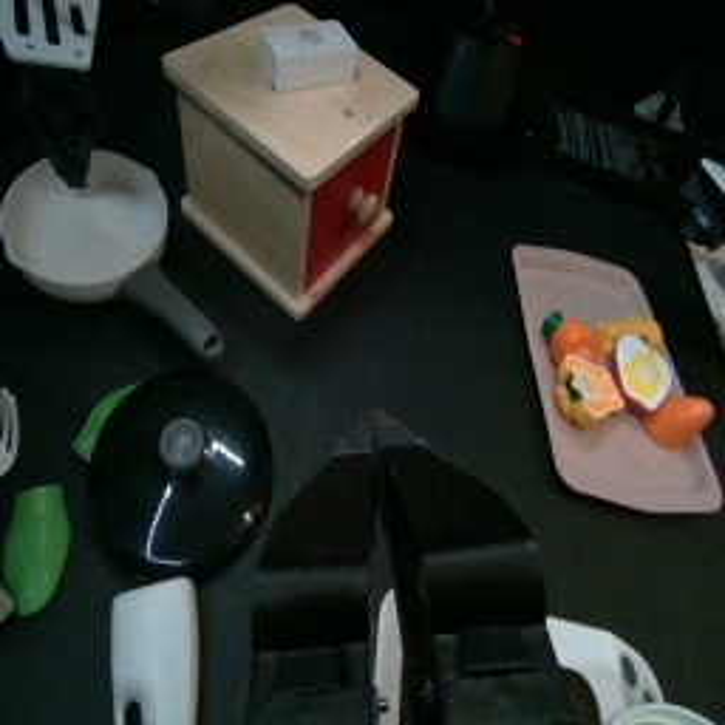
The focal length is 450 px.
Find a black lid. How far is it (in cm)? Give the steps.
Position in the image: (179, 468)
Edges: (92, 474), (270, 474)
Size in the image = 270 - 92 = 178 px
Real size ≈ 11.4 cm
Depth = focal length × real size / size in the image = 450 × 11.4 / 178 = 28.8 cm
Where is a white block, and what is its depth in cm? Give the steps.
Position in the image: (298, 49)
Edges: (261, 59), (357, 51)
Size in the image = √((357 - 261)² + (59 - 51)²) = 96 px
Real size ≈ 8.2 cm
Depth = focal length × real size / size in the image = 450 × 8.2 / 96 = 38.4 cm
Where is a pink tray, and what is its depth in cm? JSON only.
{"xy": [613, 468], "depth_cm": 39.1}
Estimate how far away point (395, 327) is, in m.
0.423
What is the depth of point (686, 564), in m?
0.362
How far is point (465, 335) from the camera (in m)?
0.434
